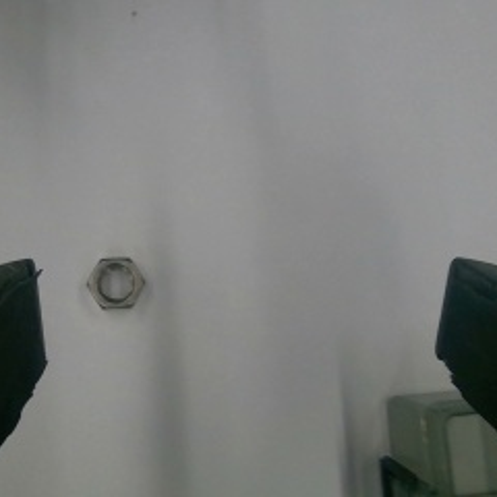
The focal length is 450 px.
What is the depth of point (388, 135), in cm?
21.7
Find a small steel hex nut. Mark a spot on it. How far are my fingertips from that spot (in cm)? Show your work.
Where the fingertips would meet: pixel (233, 274), depth: about 11.2 cm
Small steel hex nut: pixel (117, 264), depth: about 18.3 cm
Ahead = object depth - fingertip depth = 18.3 - 11.2 = 7.1 cm
Right of the fingertips: about -4.2 cm
Down from the fingertips: about 0.0 cm
Straight-line distance = sqrt(ahead^2 + right^2 + down^2) = sqrt(7.1^2 + (-4.2)^2 + 0.0^2) = 8.2 cm
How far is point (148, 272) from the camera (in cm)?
19.4
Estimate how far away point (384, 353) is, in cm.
20.4
